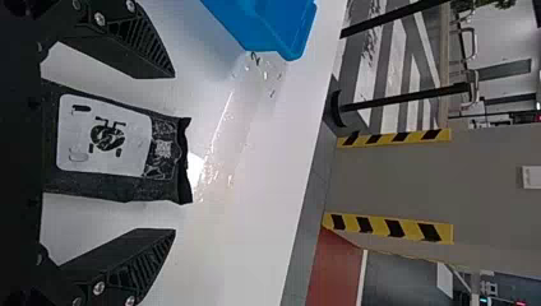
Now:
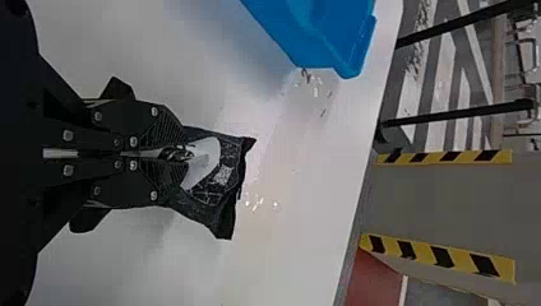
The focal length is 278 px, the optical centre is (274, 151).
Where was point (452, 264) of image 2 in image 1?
[403, 234]
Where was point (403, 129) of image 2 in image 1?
[360, 113]
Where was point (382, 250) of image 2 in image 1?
[342, 227]
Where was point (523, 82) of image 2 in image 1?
[465, 68]
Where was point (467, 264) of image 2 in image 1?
[415, 232]
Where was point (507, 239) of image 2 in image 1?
[447, 207]
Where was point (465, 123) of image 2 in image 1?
[415, 106]
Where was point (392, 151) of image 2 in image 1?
[350, 134]
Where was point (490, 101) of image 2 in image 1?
[437, 85]
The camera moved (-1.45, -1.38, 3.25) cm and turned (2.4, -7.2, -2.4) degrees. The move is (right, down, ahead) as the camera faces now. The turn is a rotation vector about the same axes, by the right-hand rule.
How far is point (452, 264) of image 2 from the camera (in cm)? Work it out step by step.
Same point in image 1: (403, 234)
Lens distortion: small
Without the rotation = (403, 234) rotated by (-2.4, 7.2, 2.4) degrees = (446, 260)
Shift in x = 446 - 452 = -6 px, too small to triangulate
Estimated depth ~ 148.7 cm
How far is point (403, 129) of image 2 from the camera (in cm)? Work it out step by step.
Same point in image 1: (360, 113)
Lens distortion: small
Without the rotation = (360, 113) rotated by (-2.4, 7.2, 2.4) degrees = (401, 128)
Shift in x = 401 - 403 = -2 px, too small to triangulate
Estimated depth ~ 253.7 cm
